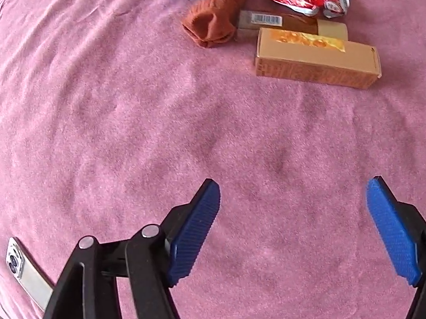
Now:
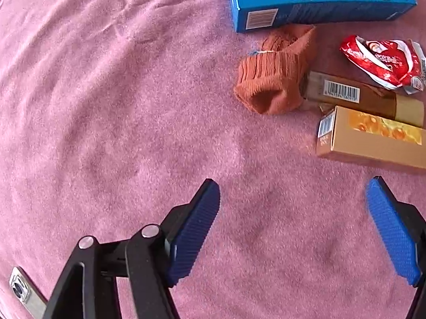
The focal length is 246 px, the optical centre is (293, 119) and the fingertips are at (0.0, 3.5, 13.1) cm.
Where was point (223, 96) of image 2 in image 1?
[179, 40]
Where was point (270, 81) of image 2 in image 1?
[204, 11]
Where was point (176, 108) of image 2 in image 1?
[145, 54]
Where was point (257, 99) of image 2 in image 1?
[197, 26]
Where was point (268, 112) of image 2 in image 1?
[208, 39]
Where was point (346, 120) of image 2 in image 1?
[269, 35]
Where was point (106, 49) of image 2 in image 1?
[93, 25]
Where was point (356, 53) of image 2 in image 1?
out of view
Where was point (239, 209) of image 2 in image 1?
[194, 122]
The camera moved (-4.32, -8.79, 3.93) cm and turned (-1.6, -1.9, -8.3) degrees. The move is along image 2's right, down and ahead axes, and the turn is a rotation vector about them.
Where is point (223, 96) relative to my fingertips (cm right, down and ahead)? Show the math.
Same point in image 1: (179, 40)
Lens distortion: too large to triangulate
Depth ≈ 19.4 cm
Right of the camera = (x − centre x) × depth / focal length = (223 − 293) × 19.4 / 246 = -5.5 cm
Down from the camera = (y − centre y) × depth / focal length = (96 − 119) × 19.4 / 246 = -1.8 cm
Offset = (right, down, depth) − fingertips = (-5.5, -1.8, 19.4) − (0.0, 3.5, 13.1) = (-5.5, -5.3, 6.3) cm
Between the fingers? no
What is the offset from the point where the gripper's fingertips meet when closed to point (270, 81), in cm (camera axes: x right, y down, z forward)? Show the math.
Same point in image 1: (204, 11)
Lens distortion: too large to triangulate
Depth ≈ 15.3 cm
Right of the camera = (x − centre x) × depth / focal length = (270 − 293) × 15.3 / 246 = -1.4 cm
Down from the camera = (y − centre y) × depth / focal length = (81 − 119) × 15.3 / 246 = -2.4 cm
Offset = (right, down, depth) − fingertips = (-1.4, -2.4, 15.3) − (0.0, 3.5, 13.1) = (-1.4, -5.9, 2.2) cm
Between the fingers? no
